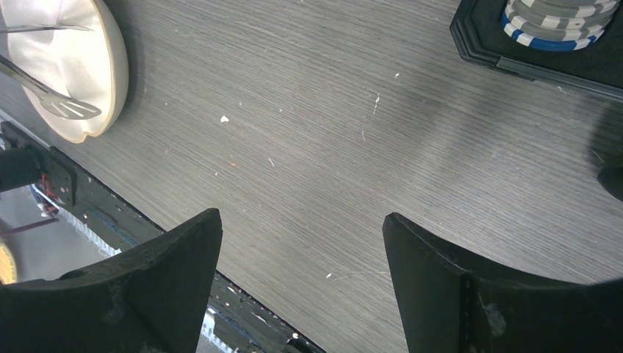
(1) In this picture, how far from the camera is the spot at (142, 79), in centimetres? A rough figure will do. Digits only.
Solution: 35
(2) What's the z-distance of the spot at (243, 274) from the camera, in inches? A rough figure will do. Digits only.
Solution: 15
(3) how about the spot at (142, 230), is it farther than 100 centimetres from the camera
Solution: No
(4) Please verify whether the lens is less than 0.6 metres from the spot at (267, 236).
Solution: Yes
